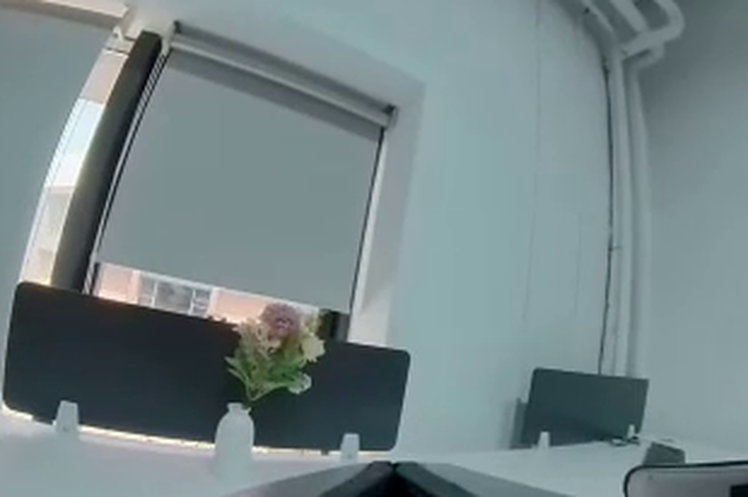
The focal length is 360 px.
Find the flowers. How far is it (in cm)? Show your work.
Location: (271, 355)
Endpoints: (228, 367), (319, 337)
Span in pixels = sqrt((319 - 228)^2 + (367 - 337)^2) = 96 px
Actual span: about 15.4 cm
Depth = focal length * actual span / span in pixels = 360 * 15.4 / 96 = 57.8 cm
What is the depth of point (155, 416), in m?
0.563
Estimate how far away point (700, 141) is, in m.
1.331
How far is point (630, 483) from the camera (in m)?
0.168
